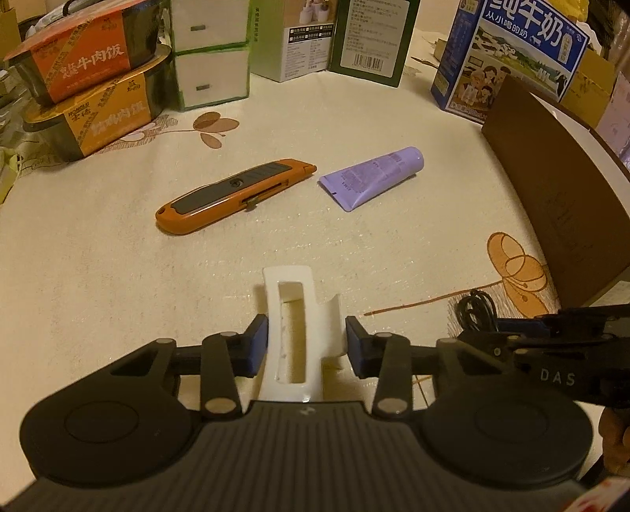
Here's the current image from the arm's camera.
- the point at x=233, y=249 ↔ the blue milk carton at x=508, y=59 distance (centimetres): 49.9
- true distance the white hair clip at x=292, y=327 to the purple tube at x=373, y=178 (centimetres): 16.5
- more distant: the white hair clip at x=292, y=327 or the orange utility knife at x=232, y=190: orange utility knife
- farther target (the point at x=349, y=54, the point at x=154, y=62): point at x=349, y=54
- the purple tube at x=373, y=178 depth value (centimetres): 26.4
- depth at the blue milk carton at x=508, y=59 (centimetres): 31.4
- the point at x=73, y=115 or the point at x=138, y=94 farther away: point at x=138, y=94
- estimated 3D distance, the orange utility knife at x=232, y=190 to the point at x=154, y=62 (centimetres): 20.8
